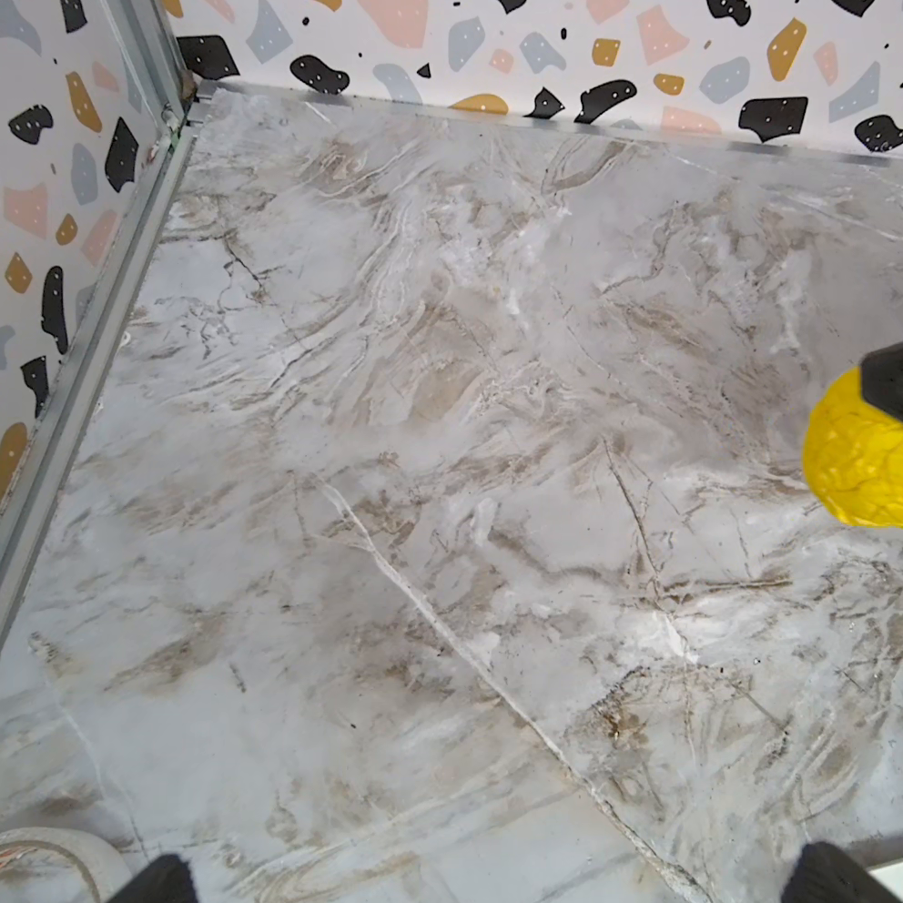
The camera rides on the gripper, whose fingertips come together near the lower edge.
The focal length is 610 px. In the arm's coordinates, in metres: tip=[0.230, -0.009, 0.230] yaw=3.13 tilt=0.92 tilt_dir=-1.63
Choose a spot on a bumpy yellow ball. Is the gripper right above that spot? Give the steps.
Bumpy yellow ball: pixel (887, 479)
Going straight down, the gripper lands at: (456, 873)
Offset right in the picture ≈ 0.156 m
Offset up in the picture ≈ 0.123 m
Picture right, in the arm's axes = (cos(yaw), sin(yaw)) = (cos(3.13), sin(3.13)) = (-1.000, 0.012)
Picture up, in the arm's axes = (-sin(yaw), cos(yaw)) = (-0.012, -1.000)
Move = offset right × picture right + offset up × picture up = 0.156 × (-1.000, 0.012) + 0.123 × (-0.012, -1.000) = (-0.157, -0.121) m
Target = tip + move = (0.230, -0.009) + (-0.157, -0.121) = (0.073, -0.130) m
Distance to move = √((-0.157)² + (-0.121)²) = 0.198 m
Lined up (within 0.02 m)? 0.198 ≥ 0.02, so no
